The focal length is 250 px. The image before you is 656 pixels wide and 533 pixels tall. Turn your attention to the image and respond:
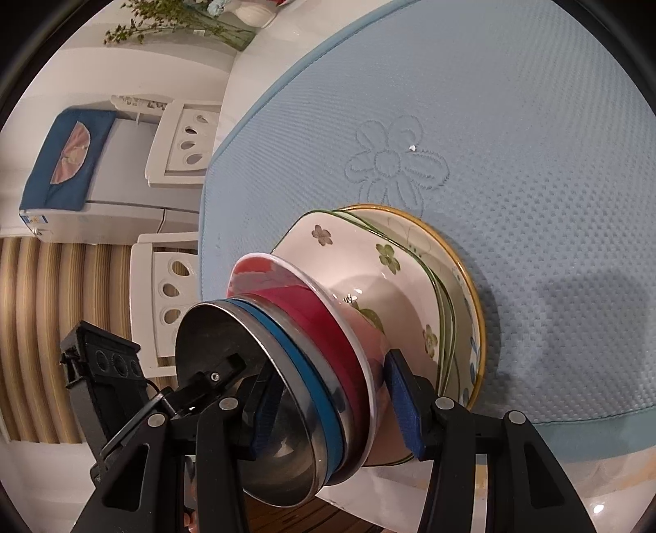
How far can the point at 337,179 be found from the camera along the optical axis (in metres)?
0.23

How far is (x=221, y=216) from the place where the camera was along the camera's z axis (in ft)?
1.39

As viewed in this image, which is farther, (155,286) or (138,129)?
(138,129)

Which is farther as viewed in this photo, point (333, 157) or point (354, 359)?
point (333, 157)

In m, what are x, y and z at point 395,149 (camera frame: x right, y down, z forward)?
(0.055, -0.115, 0.183)

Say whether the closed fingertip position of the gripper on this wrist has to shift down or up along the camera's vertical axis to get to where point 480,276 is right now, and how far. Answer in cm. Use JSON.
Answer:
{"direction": "up", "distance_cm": 4.3}

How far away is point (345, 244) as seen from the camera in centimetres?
16.3

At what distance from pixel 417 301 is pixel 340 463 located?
0.09 metres

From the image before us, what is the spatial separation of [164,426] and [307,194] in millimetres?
248

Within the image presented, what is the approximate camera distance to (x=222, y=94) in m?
0.67

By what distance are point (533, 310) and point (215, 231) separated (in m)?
0.49

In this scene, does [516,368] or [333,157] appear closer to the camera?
[516,368]

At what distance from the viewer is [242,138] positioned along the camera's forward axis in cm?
38.0

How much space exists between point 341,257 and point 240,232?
0.836 feet

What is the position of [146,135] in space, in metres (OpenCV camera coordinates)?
(-0.873, -0.722, 0.802)

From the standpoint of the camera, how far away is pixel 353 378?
0.10m

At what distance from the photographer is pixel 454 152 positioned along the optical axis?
148 millimetres

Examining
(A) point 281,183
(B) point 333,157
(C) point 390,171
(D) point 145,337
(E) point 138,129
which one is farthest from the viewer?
(E) point 138,129

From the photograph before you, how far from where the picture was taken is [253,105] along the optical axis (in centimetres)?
36.1

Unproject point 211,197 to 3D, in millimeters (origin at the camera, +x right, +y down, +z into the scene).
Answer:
(-248, -191, 468)

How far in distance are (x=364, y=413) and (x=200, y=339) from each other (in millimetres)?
120

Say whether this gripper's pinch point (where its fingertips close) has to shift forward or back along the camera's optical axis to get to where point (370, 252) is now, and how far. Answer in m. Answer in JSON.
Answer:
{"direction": "forward", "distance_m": 0.023}

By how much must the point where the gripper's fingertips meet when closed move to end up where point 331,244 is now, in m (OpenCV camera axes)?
(0.000, -0.066, 0.042)

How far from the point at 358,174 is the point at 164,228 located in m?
1.18

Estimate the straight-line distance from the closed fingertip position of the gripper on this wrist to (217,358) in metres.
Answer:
0.09

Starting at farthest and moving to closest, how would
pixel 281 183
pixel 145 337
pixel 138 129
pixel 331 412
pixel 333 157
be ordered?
pixel 138 129, pixel 145 337, pixel 281 183, pixel 333 157, pixel 331 412

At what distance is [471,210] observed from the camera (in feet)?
0.47
